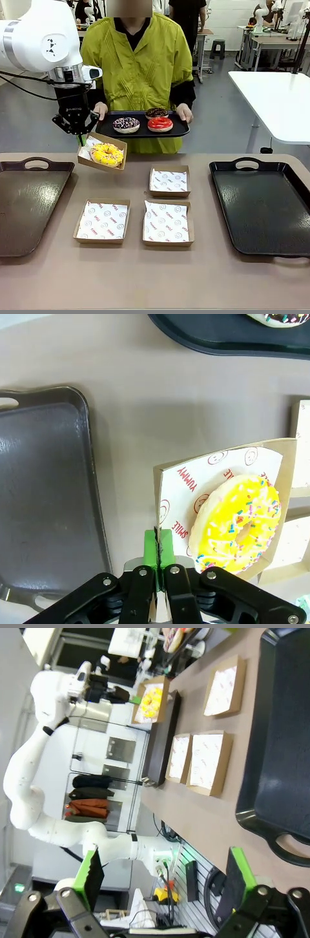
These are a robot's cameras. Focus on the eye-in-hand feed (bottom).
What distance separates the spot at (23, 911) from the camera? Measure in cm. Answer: Around 7.4 centimeters
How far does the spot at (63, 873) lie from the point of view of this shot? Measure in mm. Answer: Around 3996 millimeters
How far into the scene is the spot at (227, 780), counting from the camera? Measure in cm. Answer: Around 48.4 centimeters
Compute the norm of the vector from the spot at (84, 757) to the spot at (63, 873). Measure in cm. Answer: Around 223.0 centimeters
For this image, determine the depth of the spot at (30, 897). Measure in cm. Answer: Around 8.3 centimeters
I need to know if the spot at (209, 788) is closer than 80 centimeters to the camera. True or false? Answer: True
